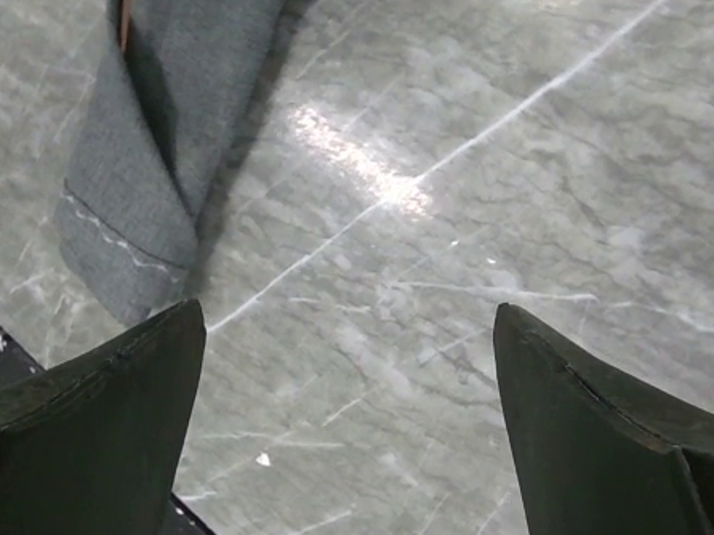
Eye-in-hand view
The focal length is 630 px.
Find the difference in distance from the camera, the case at (213, 5) versus the surface at (52, 404). A rough figure will do.
It's 8 in farther away.
Does the surface at (434, 8) or the surface at (18, 422) sit farther from the camera?
Probably the surface at (434, 8).
Not the pixel distance, the real one: how far is the case at (213, 5) from the surface at (674, 50)? A rough figure will do.
Around 8 in.
Depth to the surface at (617, 274), please. A rough figure will do.
It's roughly 10 in from the lens.
